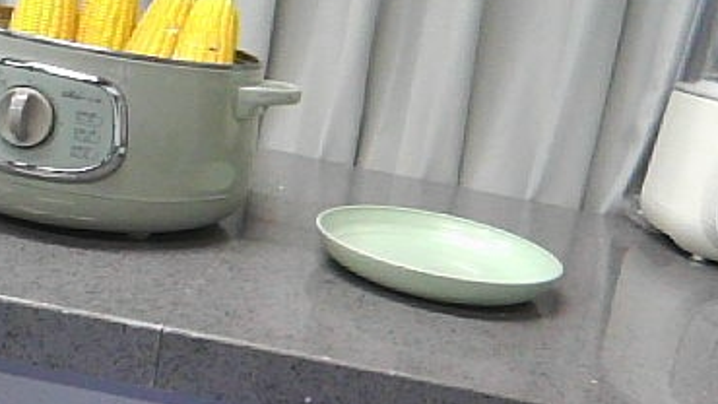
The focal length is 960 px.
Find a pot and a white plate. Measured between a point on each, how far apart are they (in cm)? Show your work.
Pot: at (55, 133), depth ≈ 63.6 cm
White plate: at (460, 259), depth ≈ 80.3 cm
Offset in the image plane ≈ 29.5 cm
Depth offset = 80.3 - 63.6 = 16.7 cm
Distance = √(offset in the image plane² + depth offset²) = √(29.5² + 16.7²) = 33.9 cm
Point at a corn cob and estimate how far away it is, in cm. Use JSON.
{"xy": [45, 8], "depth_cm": 76.9}
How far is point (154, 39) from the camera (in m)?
0.790
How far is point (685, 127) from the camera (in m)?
1.013
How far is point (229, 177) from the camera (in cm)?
72.9
